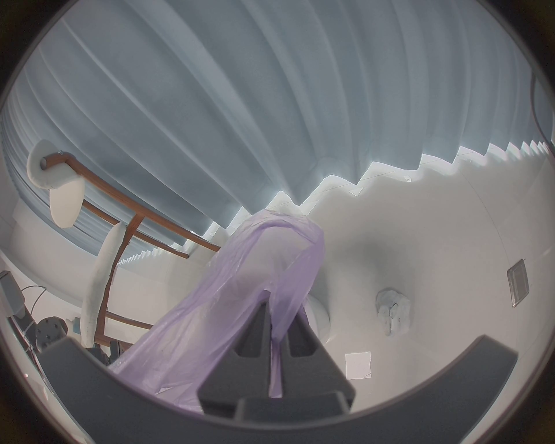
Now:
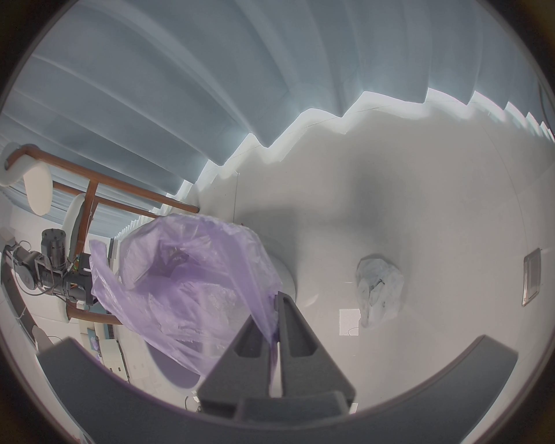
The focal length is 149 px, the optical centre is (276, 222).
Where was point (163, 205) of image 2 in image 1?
[188, 242]
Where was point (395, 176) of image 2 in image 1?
[397, 229]
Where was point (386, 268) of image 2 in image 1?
[397, 296]
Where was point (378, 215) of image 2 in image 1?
[387, 259]
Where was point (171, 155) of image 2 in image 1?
[210, 201]
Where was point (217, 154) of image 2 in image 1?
[253, 206]
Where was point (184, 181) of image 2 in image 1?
[213, 223]
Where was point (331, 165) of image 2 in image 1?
[351, 222]
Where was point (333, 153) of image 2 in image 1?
[351, 213]
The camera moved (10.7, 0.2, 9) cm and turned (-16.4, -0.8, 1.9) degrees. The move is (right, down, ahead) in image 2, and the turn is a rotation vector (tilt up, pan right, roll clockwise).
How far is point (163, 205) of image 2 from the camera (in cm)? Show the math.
Same point in image 1: (188, 242)
Lens distortion: too large to triangulate
Depth ≈ 66.6 cm
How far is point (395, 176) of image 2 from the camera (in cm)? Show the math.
Same point in image 1: (397, 229)
Lens distortion: too large to triangulate
Depth ≈ 25.4 cm
